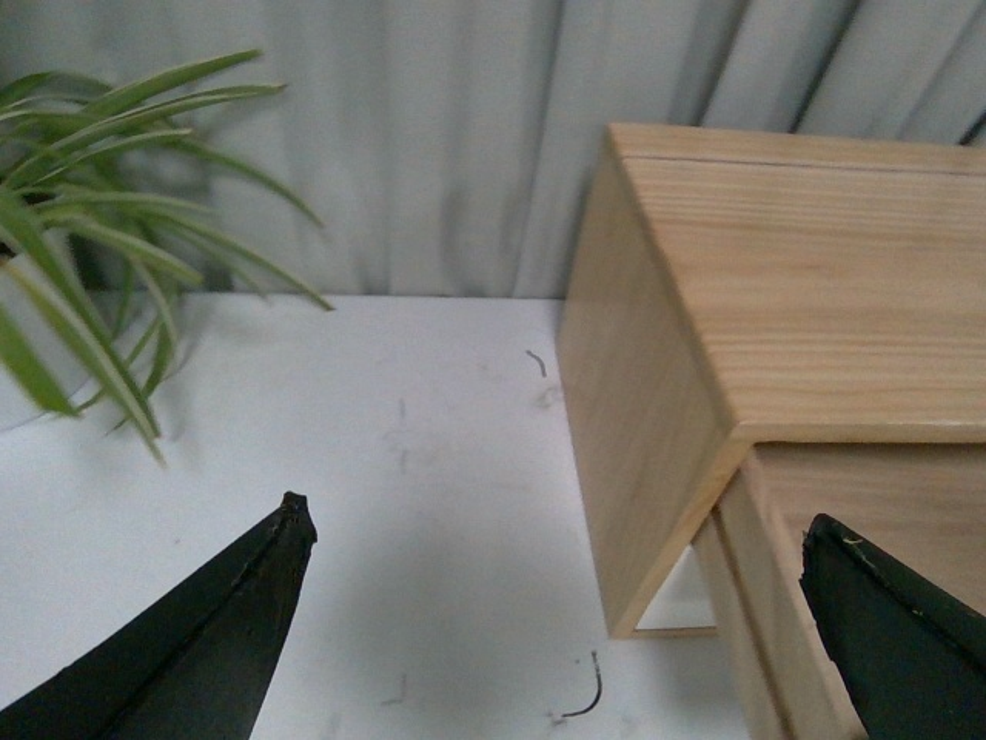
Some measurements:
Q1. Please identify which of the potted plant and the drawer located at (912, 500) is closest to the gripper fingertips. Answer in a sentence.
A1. The drawer sits closer.

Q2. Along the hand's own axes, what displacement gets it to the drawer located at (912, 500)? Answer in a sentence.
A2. Shift 7.9 inches right, 5.3 inches down and 6.1 inches forward.

